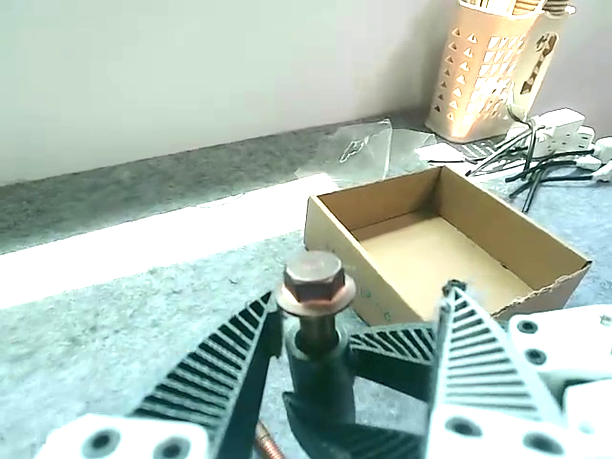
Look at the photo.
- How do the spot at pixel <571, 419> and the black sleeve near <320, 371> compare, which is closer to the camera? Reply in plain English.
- Of the spot at pixel <571, 419> and the black sleeve near <320, 371>, the lower depth value goes to the spot at pixel <571, 419>.
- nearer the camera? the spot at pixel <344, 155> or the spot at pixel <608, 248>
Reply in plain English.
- Between the spot at pixel <608, 248> and the spot at pixel <344, 155>, the nearer to the camera turns out to be the spot at pixel <608, 248>.
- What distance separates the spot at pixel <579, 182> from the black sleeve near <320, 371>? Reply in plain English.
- The 3D distance between the spot at pixel <579, 182> and the black sleeve near <320, 371> comes to 512 millimeters.
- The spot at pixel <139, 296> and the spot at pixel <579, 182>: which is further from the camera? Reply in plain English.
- Of the spot at pixel <139, 296> and the spot at pixel <579, 182>, the camera is farther from the spot at pixel <579, 182>.
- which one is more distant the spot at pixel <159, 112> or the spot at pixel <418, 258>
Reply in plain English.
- Comparing the spot at pixel <418, 258> and the spot at pixel <159, 112>, the more distant object is the spot at pixel <159, 112>.
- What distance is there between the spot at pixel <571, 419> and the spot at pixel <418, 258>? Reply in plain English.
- In the real scene, the spot at pixel <571, 419> and the spot at pixel <418, 258> are separated by 283 millimeters, point to point.
